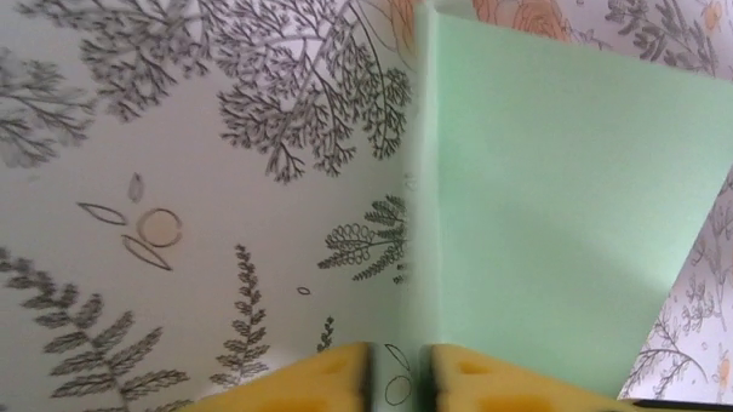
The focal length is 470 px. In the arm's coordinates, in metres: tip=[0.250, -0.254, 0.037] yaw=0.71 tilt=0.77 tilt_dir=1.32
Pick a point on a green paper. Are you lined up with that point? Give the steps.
Green paper: at (572, 161)
Spot straight below the gripper: (338, 334)
Offset right in the image ≈ 0.056 m
Offset up in the image ≈ 0.040 m
Image right, in the arm's axes = (cos(yaw), sin(yaw)) = (cos(0.71), sin(0.71)) = (0.758, 0.652)
Image up, in the arm's axes = (-sin(yaw), cos(yaw)) = (-0.652, 0.758)
Move = offset right × image right + offset up × image up = 0.056 × (0.758, 0.652) + 0.040 × (-0.652, 0.758) = (0.016, 0.067) m
Target = tip + move = (0.250, -0.254) + (0.016, 0.067) = (0.266, -0.187) m
Distance to move = √(0.016² + 0.067²) = 0.069 m
Lined up (within 0.02 m)? 0.069 ≥ 0.02, so no
